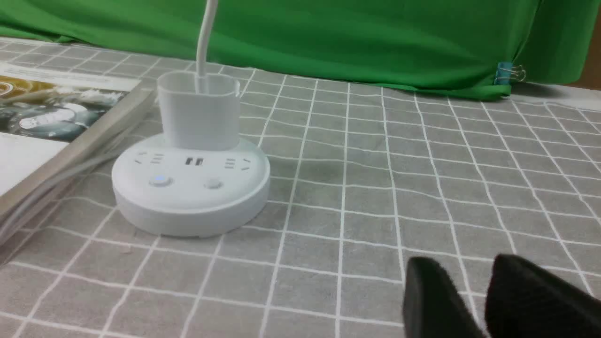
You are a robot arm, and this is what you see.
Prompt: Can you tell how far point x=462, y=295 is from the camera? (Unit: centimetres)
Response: 32.3

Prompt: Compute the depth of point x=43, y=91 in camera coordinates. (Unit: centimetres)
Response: 44.3

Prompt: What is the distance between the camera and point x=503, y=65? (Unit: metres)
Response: 0.625

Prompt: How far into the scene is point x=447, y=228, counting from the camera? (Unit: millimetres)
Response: 385

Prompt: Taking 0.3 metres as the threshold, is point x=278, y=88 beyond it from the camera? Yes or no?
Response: Yes

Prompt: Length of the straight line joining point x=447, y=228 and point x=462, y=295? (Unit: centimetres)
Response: 7.6

